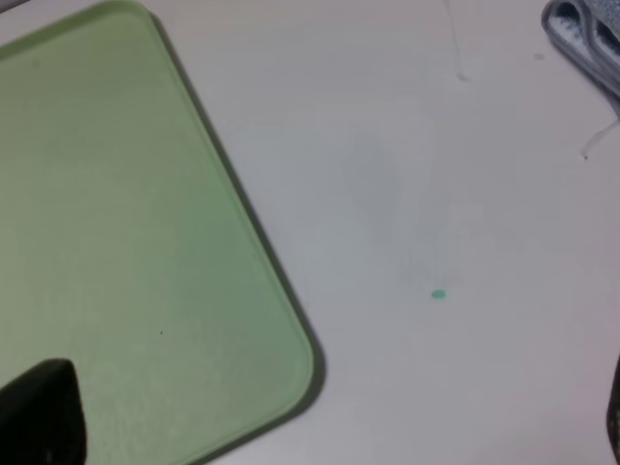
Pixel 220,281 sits 17.3 inches from the camera.
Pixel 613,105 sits 17.5 inches from the camera.
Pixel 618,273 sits 16.0 inches from the camera.
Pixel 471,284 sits 16.3 inches from the camera.
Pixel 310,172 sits 18.3 inches from the camera.
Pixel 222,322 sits 16.8 inches from the camera.
